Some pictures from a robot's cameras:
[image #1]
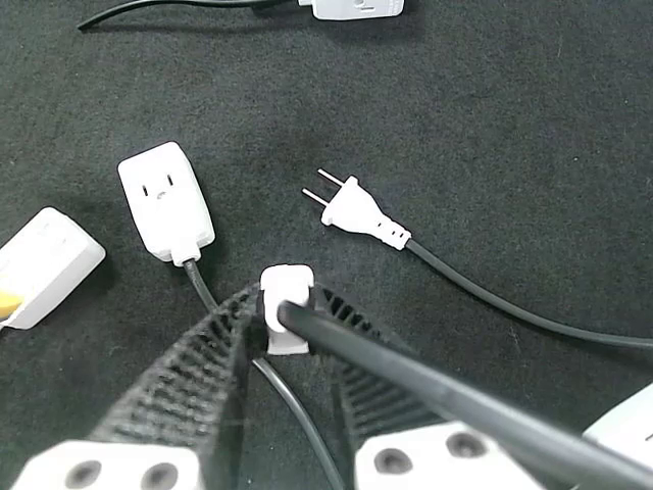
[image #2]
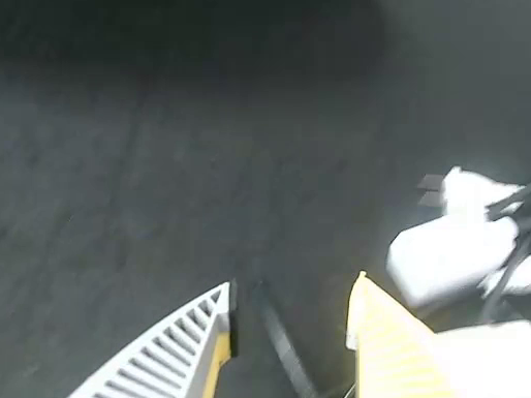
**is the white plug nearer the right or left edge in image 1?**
Left

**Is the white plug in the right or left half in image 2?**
Right

